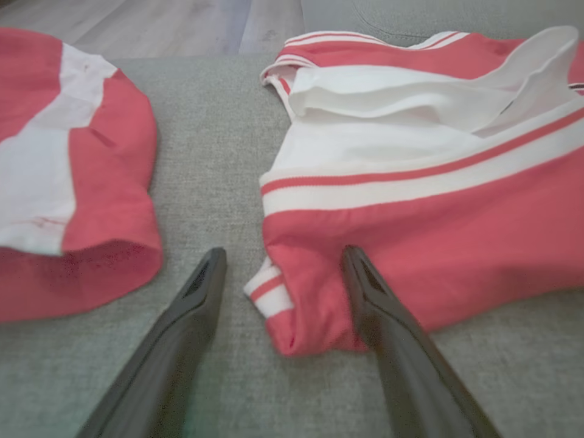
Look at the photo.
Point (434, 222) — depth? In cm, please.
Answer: 10.0 centimetres
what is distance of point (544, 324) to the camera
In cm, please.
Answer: 8.6 centimetres
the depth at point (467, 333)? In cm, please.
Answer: 8.5 centimetres
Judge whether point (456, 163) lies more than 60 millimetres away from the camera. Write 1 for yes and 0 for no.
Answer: 1
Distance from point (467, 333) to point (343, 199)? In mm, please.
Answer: 54 millimetres
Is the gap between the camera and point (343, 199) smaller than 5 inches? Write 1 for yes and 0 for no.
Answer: 1
